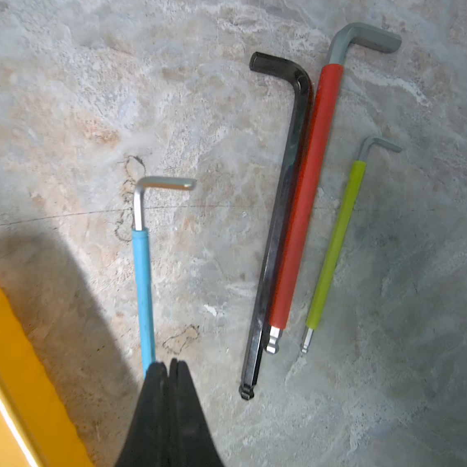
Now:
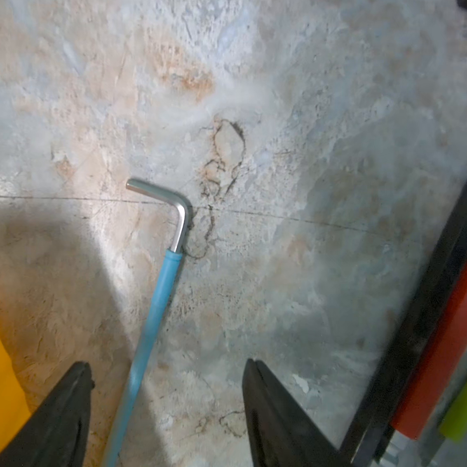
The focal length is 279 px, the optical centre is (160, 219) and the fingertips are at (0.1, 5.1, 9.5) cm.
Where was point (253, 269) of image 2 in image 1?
[165, 241]
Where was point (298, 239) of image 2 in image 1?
[188, 218]
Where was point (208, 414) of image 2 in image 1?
[155, 342]
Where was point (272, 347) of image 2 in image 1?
[187, 289]
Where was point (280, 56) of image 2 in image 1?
[155, 114]
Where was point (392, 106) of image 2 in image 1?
[227, 131]
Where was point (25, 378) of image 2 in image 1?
[31, 338]
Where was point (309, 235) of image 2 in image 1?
[195, 214]
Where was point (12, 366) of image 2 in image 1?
[23, 331]
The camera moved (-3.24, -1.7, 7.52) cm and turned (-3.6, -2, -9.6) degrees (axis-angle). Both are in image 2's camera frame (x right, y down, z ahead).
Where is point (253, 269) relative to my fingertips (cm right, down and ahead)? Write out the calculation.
Match in image 1: (165, 241)
Lens distortion: small
Corrected for the turn = (165, 241) rotated by (3.6, 2, 9.6) degrees = (172, 225)
Parallax in x = 172 - 253 = -81 px
Pixels from centre = 172 - 160 = 12 px
Depth = (focal length · move right - pixels from centre · move ahead) / parallax = (279 · (-3.24) - 12 · 7.52) / (-81) = (-903.96 - 90.24) / (-81) = -994.2 / (-81) = 12.3 cm
Right of the camera = (x - centre x) · depth / focal length = (253 - 160) · 12.3 / 279 = 4.1 cm
Down from the camera = (y - centre y) · depth / focal length = (269 - 219) · 12.3 / 279 = 2.2 cm
From the fingertips = (right, down, depth) - fingertips = (4.1, 2.2, 12.3) - (0.1, 5.1, 9.5) = (4.0, -2.9, 2.8) cm
Between the fingers? no
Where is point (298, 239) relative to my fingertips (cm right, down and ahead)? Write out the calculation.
Match in image 1: (188, 218)
Lens distortion: small
Corrected for the turn = (188, 218) rotated by (3.6, 2, 9.6) degrees = (199, 206)
Parallax in x = 199 - 298 = -99 px
Pixels from centre = 199 - 160 = 39 px
Depth = (focal length · move right - pixels from centre · move ahead) / parallax = (279 · (-3.24) - 39 · 7.52) / (-99) = (-903.96 - 293.28) / (-99) = -1197.24 / (-99) = 12.1 cm
Right of the camera = (x - centre x) · depth / focal length = (298 - 160) · 12.1 / 279 = 6.0 cm
Down from the camera = (y - centre y) · depth / focal length = (239 - 219) · 12.1 / 279 = 0.9 cm
From the fingertips = (right, down, depth) - fingertips = (6.0, 0.9, 12.1) - (0.1, 5.1, 9.5) = (5.9, -4.2, 2.6) cm
Between the fingers? no
